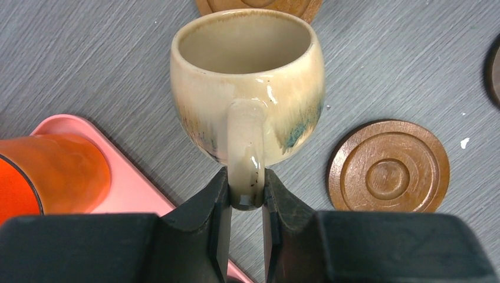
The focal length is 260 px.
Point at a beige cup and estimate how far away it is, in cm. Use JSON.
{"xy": [247, 64], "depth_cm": 18.0}
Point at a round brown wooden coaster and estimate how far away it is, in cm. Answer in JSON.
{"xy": [390, 176], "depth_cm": 23.5}
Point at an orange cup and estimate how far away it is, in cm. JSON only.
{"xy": [54, 169], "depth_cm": 18.6}
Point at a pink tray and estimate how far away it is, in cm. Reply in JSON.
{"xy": [134, 197], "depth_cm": 24.7}
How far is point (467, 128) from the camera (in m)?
0.231
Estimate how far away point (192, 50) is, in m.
0.163
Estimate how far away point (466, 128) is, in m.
0.231
